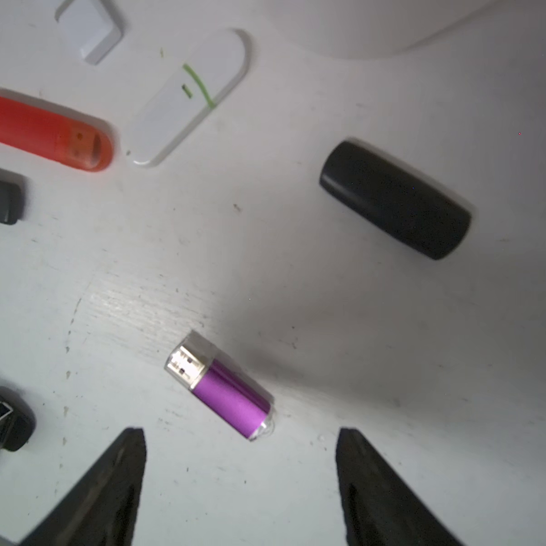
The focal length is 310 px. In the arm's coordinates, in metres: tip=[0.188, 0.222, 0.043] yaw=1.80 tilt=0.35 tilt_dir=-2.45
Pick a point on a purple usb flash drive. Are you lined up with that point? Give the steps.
Purple usb flash drive: at (194, 365)
Spot straight below the gripper: (245, 388)
Offset right in the image ≈ -0.023 m
Offset up in the image ≈ 0.007 m
Image right, in the arm's axes = (cos(yaw), sin(yaw)) = (cos(1.80), sin(1.80)) = (-0.227, 0.974)
Image up, in the arm's axes = (-sin(yaw), cos(yaw)) = (-0.974, -0.227)
Move = offset right × image right + offset up × image up = -0.023 × (-0.227, 0.974) + 0.007 × (-0.974, -0.227) = (-0.002, -0.024) m
Target = tip + move = (0.188, 0.222) + (-0.002, -0.024) = (0.186, 0.198) m
Distance to move = √((-0.002)² + (-0.024)²) = 0.024 m
Lined up (within 0.02 m)? 0.024 ≥ 0.02, so no
